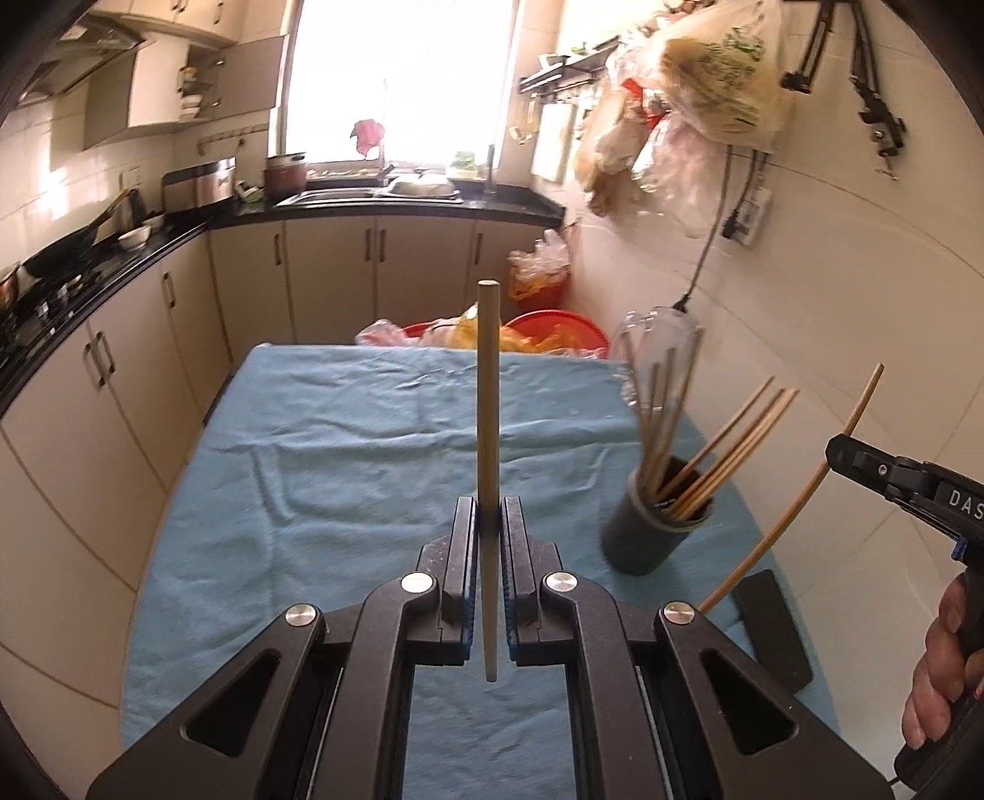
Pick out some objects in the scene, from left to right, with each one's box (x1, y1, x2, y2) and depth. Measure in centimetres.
brown pot: [264, 154, 308, 202], 128.9 cm
stainless steel sink: [277, 187, 462, 207], 133.9 cm
pink cloth: [350, 119, 385, 158], 126.3 cm
white plastic bag: [355, 319, 418, 346], 91.4 cm
white plastic bag: [574, 81, 629, 193], 75.3 cm
dark gray cup: [601, 457, 713, 576], 30.5 cm
white plastic bag: [633, 113, 726, 238], 54.7 cm

